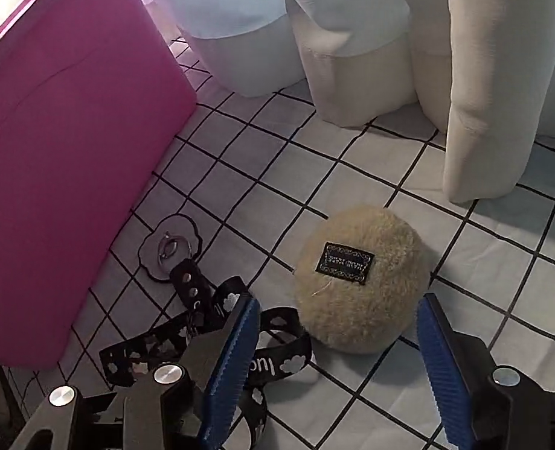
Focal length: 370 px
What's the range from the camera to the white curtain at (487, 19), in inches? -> ~3.6 in
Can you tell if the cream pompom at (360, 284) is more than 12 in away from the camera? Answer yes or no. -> No
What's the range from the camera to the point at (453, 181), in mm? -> ~188 mm
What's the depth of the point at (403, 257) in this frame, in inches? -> ~6.6 in
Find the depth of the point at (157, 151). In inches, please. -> ~12.4 in
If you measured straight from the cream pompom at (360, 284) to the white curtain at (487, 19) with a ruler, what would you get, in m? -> ~0.123 m
